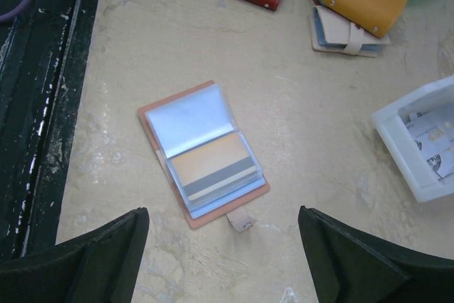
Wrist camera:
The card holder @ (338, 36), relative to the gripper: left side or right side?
That's right.

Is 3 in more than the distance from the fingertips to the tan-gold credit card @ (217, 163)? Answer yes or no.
No.

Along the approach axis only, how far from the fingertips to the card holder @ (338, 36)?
0.32 m.

